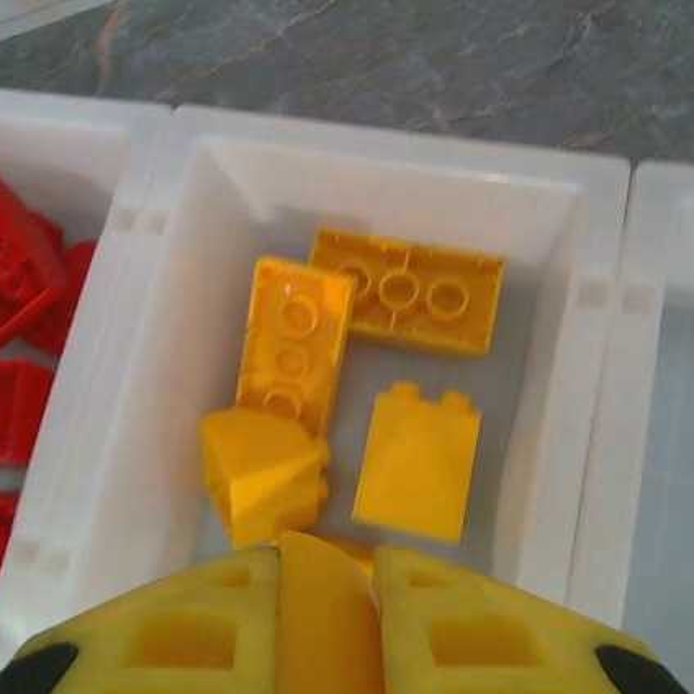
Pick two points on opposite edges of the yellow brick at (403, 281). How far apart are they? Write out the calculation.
Physical size ≈ 3.4 cm
Opposite edges: (393, 343), (410, 243)
Size in pixels = sqrt((410 - 393)^2 + (343 - 243)^2) = 101 px
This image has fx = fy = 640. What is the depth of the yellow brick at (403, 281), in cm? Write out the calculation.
Depth = focal length * physical size / size in pixels = 640 * 3.4 / 101 = 21.5 cm
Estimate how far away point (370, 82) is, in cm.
25.9
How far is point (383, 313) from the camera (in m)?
0.212
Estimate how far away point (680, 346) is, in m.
0.212
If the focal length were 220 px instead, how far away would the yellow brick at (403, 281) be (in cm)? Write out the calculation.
Depth = focal length * physical size / size in pixels = 220 * 3.4 / 101 = 7.4 cm
